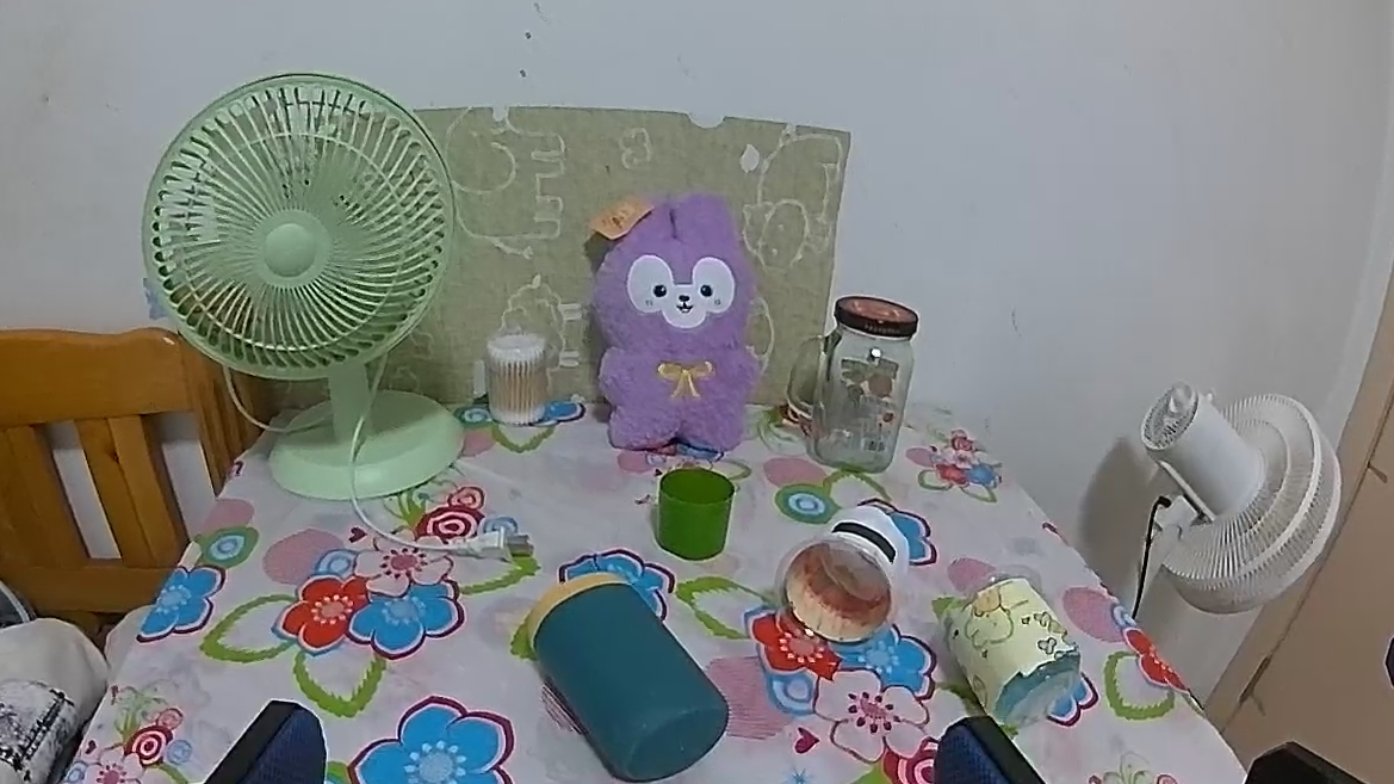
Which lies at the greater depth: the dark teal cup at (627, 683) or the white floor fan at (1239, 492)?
the white floor fan
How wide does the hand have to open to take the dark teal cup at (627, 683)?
6.7 centimeters
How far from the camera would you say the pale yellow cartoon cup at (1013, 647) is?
35.5 centimeters
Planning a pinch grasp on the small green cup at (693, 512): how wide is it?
5.1 centimeters
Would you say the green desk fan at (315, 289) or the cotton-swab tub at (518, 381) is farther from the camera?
the cotton-swab tub
